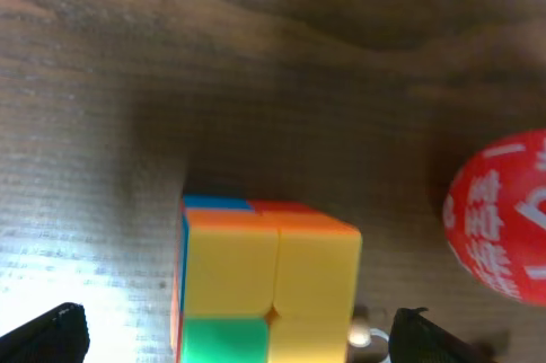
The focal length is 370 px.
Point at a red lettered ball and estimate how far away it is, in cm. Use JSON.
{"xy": [521, 201], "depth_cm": 11.2}
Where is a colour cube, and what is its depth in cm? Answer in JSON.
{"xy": [265, 275], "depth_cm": 9.7}
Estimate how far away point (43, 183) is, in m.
0.131
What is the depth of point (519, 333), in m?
0.182
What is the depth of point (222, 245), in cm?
9.4
